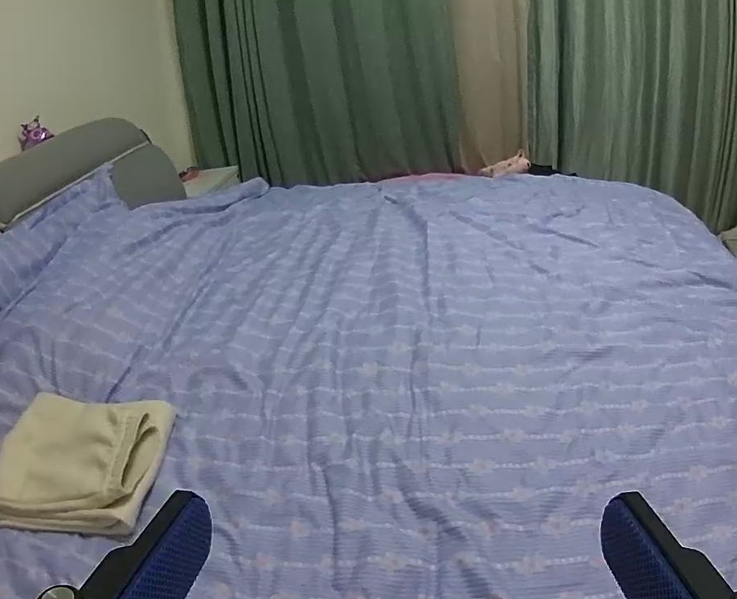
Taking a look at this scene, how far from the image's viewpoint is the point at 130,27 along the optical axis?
6.495ft

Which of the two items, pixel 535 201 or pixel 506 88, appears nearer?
pixel 535 201

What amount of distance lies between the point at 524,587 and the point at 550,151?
7.359 ft

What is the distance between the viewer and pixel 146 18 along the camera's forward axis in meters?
2.101

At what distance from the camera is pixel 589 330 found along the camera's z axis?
843 mm

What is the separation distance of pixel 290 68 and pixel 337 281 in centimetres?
170.6

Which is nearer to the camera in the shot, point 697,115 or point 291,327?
point 291,327

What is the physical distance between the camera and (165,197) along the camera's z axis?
5.698 ft

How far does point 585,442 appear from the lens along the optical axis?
2.020 ft

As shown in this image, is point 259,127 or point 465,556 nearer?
point 465,556

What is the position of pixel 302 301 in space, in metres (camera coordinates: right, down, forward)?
(-0.133, 0.004, 1.003)

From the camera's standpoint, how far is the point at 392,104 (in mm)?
2324

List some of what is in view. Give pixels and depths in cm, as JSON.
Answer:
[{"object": "matching pillow", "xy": [27, 247], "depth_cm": 105.1}, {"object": "blue striped bedspread", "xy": [441, 377], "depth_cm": 76.8}]

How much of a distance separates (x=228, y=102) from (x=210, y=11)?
1.664 ft

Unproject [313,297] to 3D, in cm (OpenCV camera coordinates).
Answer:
(-11.2, -0.4, 101.2)

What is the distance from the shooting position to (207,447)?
69.1cm

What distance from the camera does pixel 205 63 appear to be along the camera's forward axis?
90.35 inches

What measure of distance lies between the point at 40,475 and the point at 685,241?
158.1 cm
